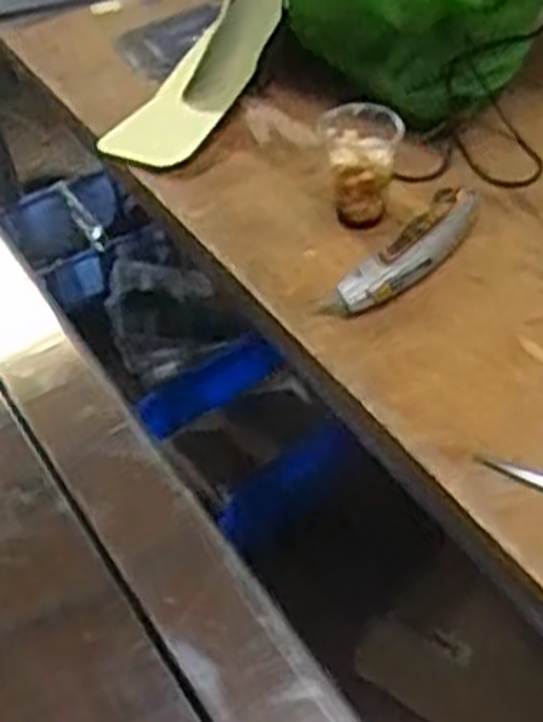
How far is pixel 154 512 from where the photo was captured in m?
0.677

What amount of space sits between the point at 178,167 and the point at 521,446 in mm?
404

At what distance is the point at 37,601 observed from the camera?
2.126ft

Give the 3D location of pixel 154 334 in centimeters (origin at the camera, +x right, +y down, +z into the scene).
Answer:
(-17.9, -3.9, 162.8)

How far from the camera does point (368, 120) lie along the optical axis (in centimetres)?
83.1

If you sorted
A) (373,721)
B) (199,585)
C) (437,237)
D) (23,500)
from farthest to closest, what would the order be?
(373,721), (437,237), (23,500), (199,585)

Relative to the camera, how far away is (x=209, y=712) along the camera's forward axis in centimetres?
57.9

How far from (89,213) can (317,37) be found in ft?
2.940

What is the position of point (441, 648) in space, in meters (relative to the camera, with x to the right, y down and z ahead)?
(0.187, 0.317, 1.149)

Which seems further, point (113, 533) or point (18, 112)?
point (18, 112)

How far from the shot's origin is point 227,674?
58.3 centimetres

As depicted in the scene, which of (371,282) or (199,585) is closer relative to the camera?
(199,585)

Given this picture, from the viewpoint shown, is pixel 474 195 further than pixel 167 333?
No

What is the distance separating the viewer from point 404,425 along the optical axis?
68.1 cm

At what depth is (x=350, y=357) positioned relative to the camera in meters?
0.722

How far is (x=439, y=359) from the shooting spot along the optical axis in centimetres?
71.5

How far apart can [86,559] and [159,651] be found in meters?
0.087

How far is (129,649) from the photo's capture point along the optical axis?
61.4 cm

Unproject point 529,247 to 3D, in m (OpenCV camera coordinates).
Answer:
(0.193, -0.084, 0.787)

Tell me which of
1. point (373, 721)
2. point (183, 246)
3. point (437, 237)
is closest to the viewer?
point (437, 237)

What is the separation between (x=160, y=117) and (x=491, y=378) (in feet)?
1.536

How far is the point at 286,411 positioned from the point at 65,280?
42.6 cm

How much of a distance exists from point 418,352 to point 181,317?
0.943 m
